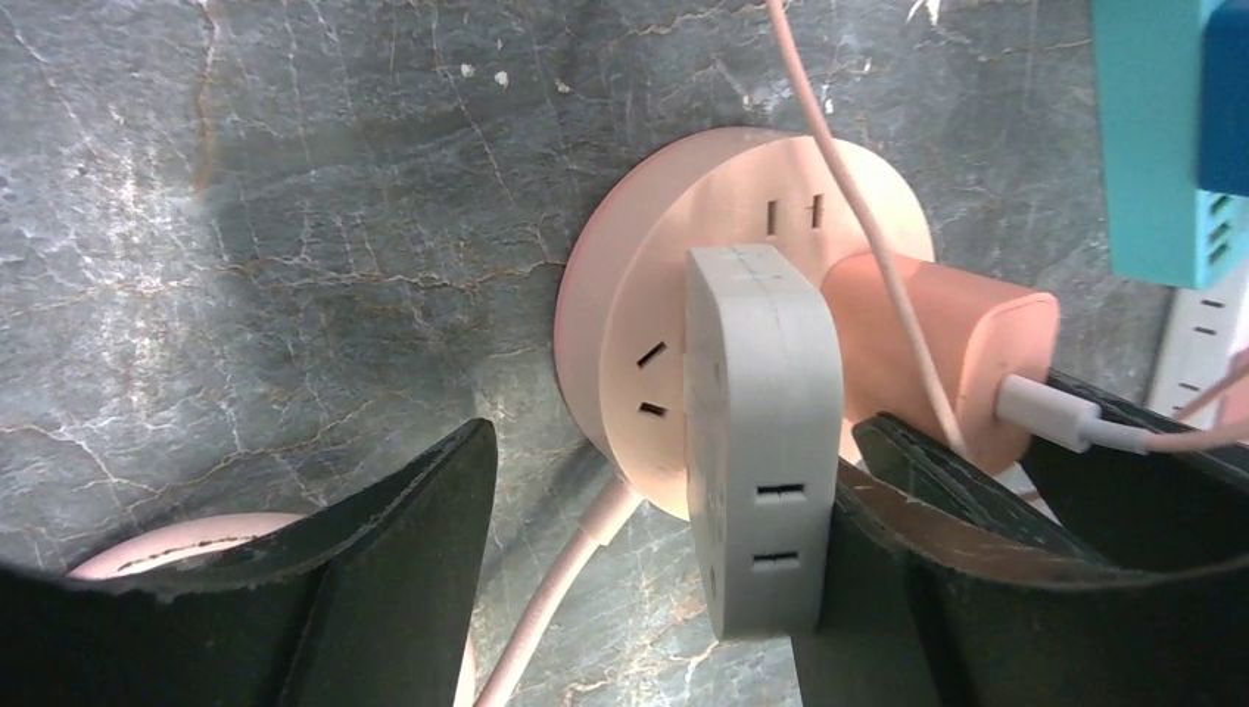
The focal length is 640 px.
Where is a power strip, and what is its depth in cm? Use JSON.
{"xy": [760, 335], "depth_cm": 8.8}
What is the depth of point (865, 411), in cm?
14.6
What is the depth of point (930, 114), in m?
0.189
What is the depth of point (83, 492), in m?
0.126
